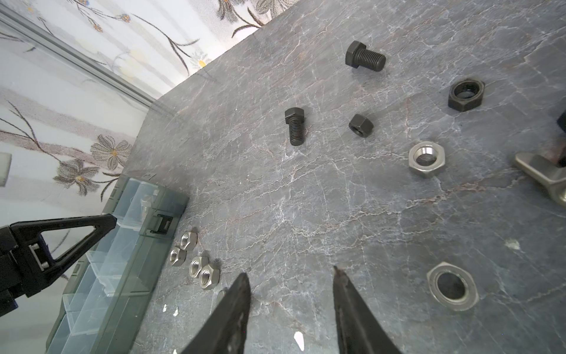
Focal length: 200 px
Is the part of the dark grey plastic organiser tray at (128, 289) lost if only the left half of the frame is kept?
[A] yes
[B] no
B
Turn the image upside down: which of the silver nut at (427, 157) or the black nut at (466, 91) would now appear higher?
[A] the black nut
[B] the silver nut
B
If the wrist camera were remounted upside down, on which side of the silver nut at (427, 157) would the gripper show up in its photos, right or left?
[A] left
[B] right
B
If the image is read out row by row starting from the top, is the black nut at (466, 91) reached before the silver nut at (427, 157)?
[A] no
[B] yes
B
